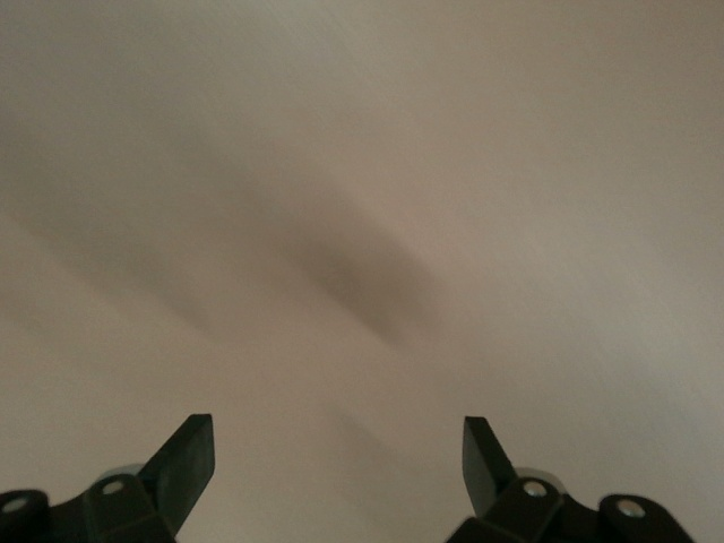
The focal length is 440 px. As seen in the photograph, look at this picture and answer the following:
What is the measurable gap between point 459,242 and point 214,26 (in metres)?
0.145

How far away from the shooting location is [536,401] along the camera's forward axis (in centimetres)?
21.7

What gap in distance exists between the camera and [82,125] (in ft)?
0.679

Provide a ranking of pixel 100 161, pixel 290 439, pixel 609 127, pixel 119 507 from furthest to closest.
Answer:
1. pixel 290 439
2. pixel 100 161
3. pixel 609 127
4. pixel 119 507

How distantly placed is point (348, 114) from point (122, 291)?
146 mm

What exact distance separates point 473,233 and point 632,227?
0.229ft

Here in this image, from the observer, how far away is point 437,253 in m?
0.205

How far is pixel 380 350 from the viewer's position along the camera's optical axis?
219 millimetres

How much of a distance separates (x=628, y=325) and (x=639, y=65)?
0.371 ft

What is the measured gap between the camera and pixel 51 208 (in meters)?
0.219

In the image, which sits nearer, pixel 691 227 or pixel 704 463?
pixel 691 227

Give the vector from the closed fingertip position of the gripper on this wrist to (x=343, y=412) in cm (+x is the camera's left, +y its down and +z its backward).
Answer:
(0.1, 0.9, -6.5)

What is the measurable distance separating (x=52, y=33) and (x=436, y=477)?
285mm

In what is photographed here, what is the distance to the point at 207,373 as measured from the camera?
0.232 meters

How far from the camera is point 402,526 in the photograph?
24.3 cm

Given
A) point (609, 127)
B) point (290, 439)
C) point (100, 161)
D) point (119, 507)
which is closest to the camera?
point (119, 507)

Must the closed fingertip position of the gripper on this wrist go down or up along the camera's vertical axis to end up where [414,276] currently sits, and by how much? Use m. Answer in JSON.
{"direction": "up", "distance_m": 0.062}

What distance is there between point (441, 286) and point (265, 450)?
0.435 ft

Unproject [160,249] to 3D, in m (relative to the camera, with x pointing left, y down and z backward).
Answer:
(0.103, -0.013, -0.218)

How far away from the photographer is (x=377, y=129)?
195mm

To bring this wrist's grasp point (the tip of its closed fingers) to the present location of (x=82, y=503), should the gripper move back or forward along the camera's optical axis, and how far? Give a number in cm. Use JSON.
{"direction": "back", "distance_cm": 6.3}

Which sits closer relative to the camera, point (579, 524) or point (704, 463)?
point (579, 524)

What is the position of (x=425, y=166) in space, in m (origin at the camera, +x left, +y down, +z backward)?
(-0.027, -0.049, -0.196)

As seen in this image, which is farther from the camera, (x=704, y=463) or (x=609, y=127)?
(x=704, y=463)

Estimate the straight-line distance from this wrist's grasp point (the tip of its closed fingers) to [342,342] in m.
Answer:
0.063

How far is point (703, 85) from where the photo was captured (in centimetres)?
17.8

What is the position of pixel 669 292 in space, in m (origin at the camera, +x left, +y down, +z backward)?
(-0.139, 0.007, -0.199)
